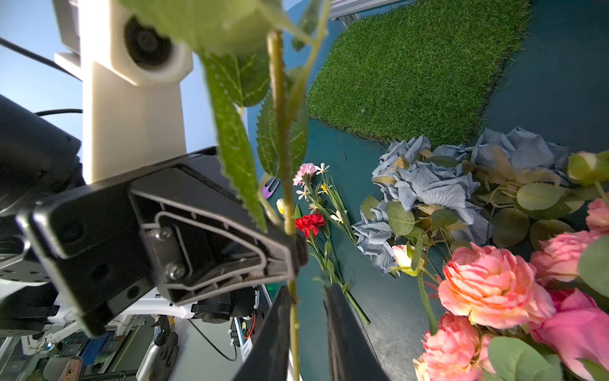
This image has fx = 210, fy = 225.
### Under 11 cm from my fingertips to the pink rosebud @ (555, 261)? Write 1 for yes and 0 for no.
0

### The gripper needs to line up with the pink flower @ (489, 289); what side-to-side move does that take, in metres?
right 0.146 m

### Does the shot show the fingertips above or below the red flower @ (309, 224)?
below

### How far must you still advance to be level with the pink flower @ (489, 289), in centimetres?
approx. 5.8 cm

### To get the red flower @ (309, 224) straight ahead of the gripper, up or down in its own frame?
down

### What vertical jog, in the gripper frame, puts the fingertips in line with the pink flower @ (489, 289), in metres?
down 0.063 m

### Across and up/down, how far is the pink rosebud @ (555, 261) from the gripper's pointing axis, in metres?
right 0.215 m, down 0.055 m

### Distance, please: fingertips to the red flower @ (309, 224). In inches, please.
approx. 13.7 in

